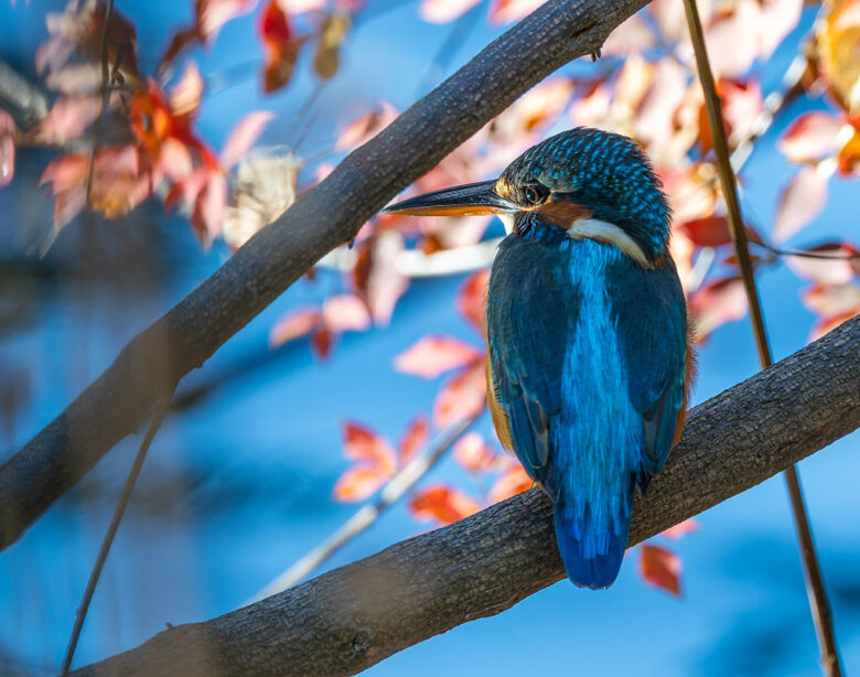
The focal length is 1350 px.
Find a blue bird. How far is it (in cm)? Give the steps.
Location: (581, 333)
Endpoints: (561, 135), (608, 584)
Span in pixels = sqrt((608 - 561)**2 + (584 - 135)**2) = 451 px
Physical span ~ 13.2 cm
Depth = focal length * physical span / span in pixels = 1350 * 13.2 / 451 = 39.5 cm
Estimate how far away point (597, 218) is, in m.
0.418
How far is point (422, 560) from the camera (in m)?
0.350
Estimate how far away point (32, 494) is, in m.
0.340
